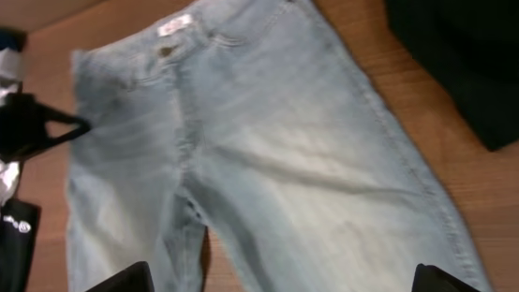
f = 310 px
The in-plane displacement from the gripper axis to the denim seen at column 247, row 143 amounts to 5cm left and 6cm down.
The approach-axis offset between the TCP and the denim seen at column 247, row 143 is 28cm.
